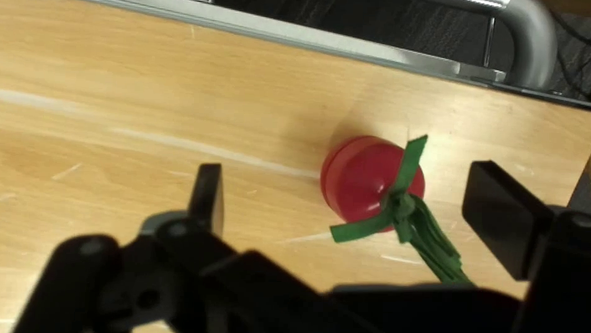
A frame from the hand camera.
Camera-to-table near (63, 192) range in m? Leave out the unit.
0.256

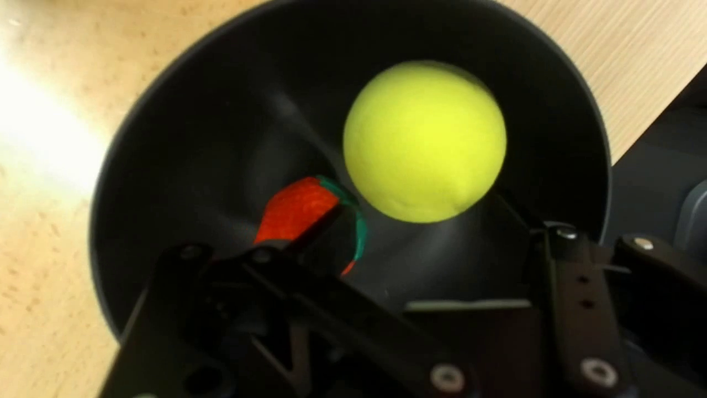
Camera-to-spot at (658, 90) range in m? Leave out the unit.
0.203

